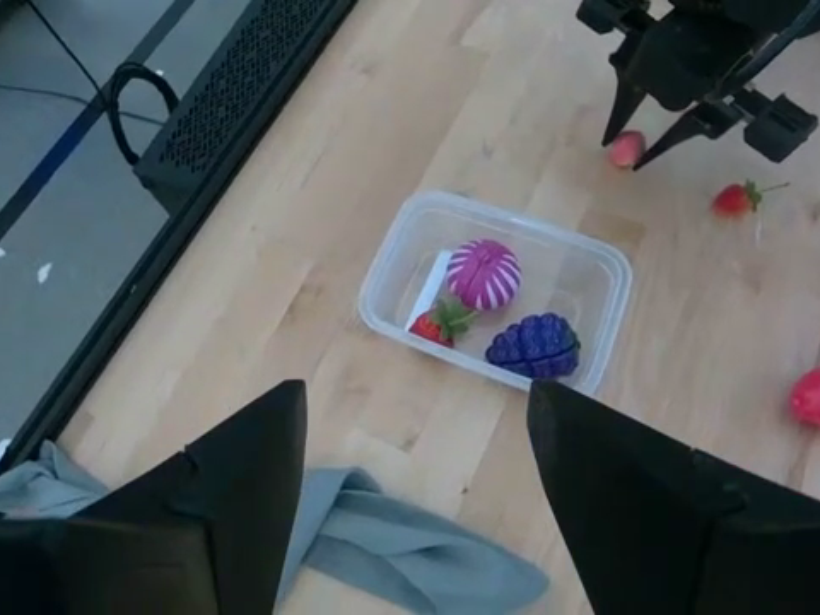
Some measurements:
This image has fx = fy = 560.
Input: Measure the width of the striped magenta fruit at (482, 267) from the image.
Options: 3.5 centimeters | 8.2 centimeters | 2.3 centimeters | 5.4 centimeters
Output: 5.4 centimeters
